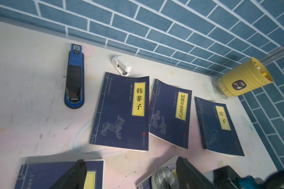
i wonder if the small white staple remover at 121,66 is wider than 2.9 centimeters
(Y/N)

Y

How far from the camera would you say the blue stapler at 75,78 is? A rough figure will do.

roughly 21 centimeters

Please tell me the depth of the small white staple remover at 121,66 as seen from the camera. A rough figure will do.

roughly 31 centimeters

